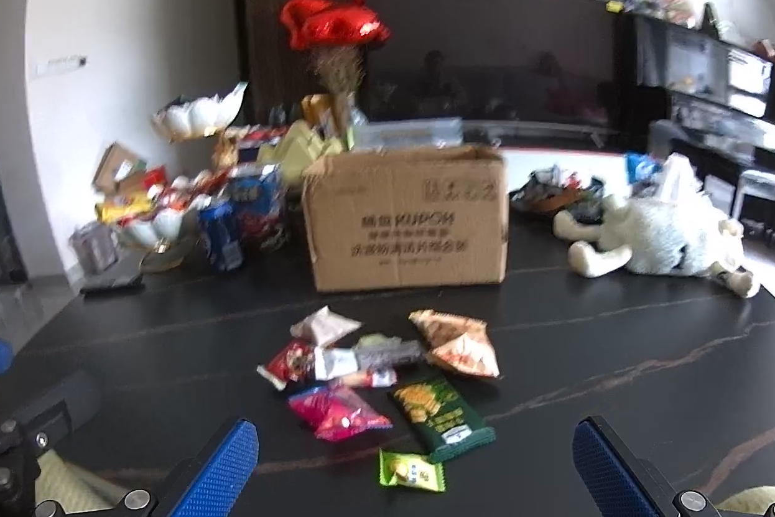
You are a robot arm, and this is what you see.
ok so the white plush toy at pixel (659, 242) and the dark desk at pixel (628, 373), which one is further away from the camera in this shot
white plush toy
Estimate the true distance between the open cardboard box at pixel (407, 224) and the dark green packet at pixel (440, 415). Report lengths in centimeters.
22.5
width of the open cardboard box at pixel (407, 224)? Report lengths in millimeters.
234
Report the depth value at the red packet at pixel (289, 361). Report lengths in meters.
0.344
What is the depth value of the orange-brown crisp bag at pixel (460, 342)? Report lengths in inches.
12.8
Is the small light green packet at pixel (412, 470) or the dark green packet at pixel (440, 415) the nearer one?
small light green packet
